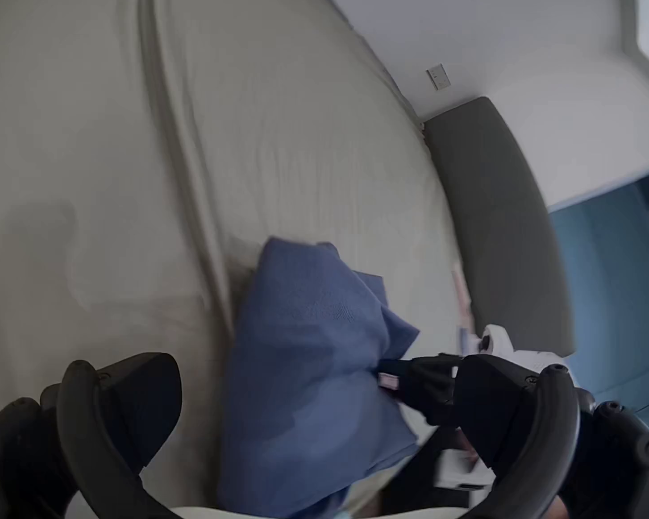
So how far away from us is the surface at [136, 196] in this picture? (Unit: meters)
Around 0.099 meters.

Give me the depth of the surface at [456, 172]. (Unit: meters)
1.204 meters from the camera.

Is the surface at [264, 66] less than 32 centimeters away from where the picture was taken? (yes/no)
Yes

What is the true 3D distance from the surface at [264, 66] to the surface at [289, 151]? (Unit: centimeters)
Around 10.6 centimeters, point to point.

